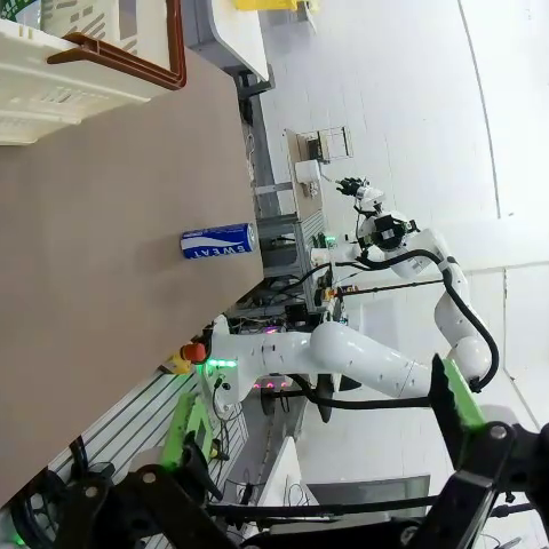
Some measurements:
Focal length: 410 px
[request] closer to camera: the blue can located at (230,239) or the basket located at (7,82)? Tell me briefly.
[reply] Should be the basket.
[request] Hey, how wide's the blue can located at (230,239)? Roughly is fine. Answer in a sentence.
[reply] It's about 2 inches across.
[request] Please estimate the real-world length of the blue can located at (230,239), taking its longest visible dimension. Roughly is fine. Answer in a sentence.
[reply] It comes to about 5 inches.
[request] what's the real distance the blue can located at (230,239) to the basket located at (7,82)
Roughly is fine. Tell me briefly.
[reply] Around 20 inches, point to point.
